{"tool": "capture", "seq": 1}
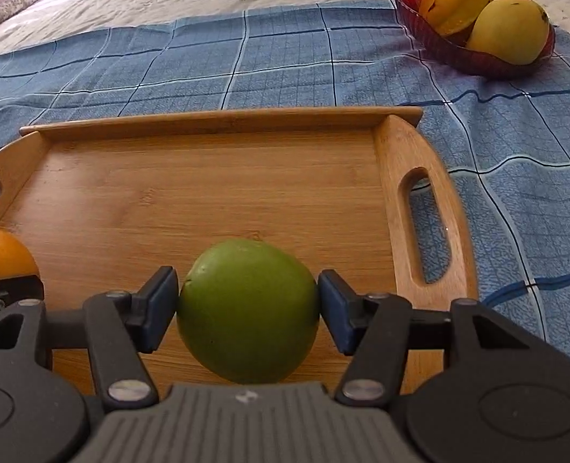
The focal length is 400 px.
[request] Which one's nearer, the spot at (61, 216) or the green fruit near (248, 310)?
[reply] the green fruit near (248, 310)
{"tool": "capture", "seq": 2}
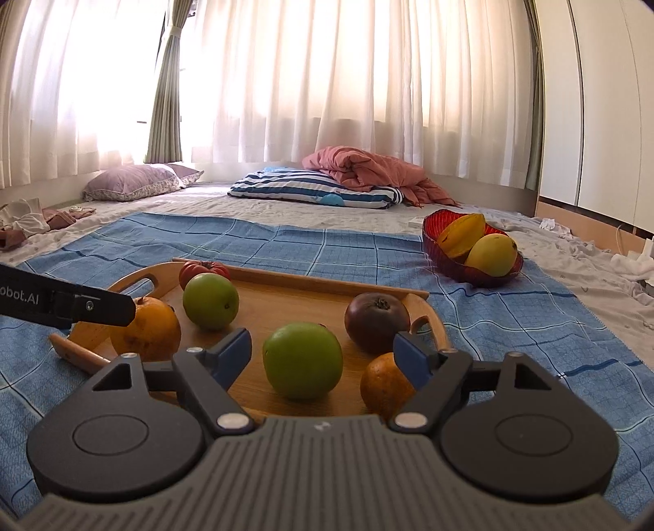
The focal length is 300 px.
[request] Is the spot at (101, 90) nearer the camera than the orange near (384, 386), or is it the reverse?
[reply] the orange near (384, 386)
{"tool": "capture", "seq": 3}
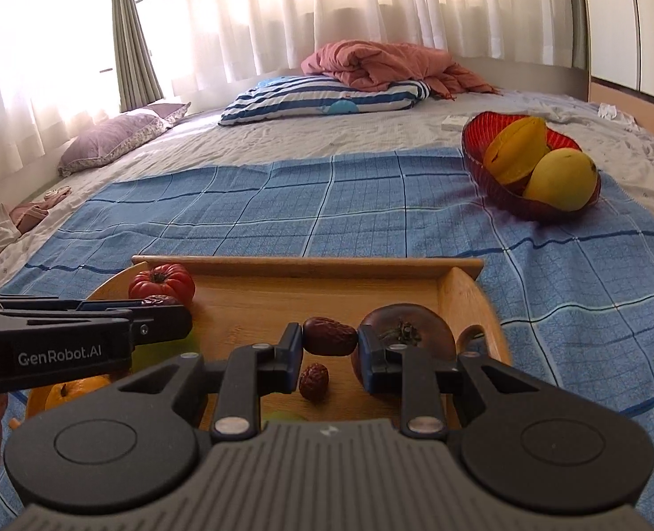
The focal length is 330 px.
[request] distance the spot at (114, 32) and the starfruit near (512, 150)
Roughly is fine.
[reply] 175 cm
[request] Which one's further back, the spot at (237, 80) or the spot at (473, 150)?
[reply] the spot at (237, 80)
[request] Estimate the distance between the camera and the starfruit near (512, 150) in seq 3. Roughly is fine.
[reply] 37 cm
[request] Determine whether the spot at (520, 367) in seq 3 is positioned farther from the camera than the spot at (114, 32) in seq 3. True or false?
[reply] false
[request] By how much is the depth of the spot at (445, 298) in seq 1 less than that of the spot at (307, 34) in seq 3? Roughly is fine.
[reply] 108 cm
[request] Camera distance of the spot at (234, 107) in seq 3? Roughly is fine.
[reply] 106 cm
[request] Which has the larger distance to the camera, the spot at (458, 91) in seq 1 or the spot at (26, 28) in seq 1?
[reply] the spot at (26, 28) in seq 1
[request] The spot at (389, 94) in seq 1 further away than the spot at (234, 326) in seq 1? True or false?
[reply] true
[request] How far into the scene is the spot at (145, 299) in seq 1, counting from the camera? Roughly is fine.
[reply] 10 cm
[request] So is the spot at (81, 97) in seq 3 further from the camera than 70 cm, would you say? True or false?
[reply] true
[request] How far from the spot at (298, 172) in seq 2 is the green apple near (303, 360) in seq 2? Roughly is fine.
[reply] 118 cm
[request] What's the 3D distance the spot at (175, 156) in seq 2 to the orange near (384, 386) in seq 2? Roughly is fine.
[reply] 183 cm
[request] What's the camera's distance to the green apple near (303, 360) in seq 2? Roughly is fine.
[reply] 20 cm
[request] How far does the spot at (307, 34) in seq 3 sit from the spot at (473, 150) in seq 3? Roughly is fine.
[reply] 127 cm
